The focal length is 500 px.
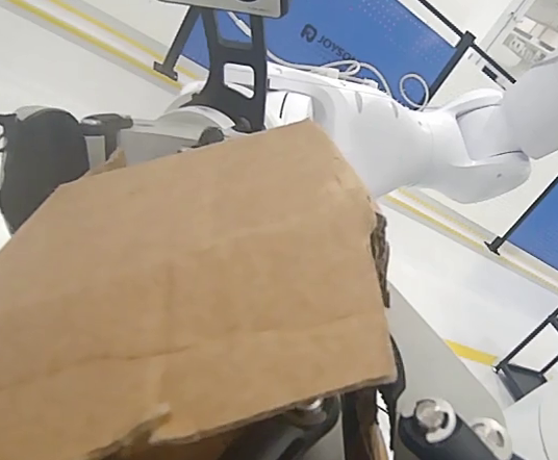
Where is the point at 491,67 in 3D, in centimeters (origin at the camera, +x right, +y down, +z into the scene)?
(141.9, -110.5, 327.2)

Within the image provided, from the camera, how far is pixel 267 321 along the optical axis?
71mm

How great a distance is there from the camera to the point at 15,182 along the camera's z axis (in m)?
0.23

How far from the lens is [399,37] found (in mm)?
3041

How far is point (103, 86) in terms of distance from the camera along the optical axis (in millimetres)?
2503

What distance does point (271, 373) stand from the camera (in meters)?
0.06

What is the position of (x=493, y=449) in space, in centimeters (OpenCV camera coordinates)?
(3.6, 3.7, 7.7)

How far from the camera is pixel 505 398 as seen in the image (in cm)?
206.5

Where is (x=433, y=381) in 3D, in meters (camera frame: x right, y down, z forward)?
(0.030, 0.029, 0.092)

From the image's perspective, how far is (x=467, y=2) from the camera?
18.571ft

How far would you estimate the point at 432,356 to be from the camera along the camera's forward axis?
0.322 ft

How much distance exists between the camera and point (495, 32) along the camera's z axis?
5.28m

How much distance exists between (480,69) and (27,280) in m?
3.60

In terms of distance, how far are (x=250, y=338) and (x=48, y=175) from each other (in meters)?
0.20
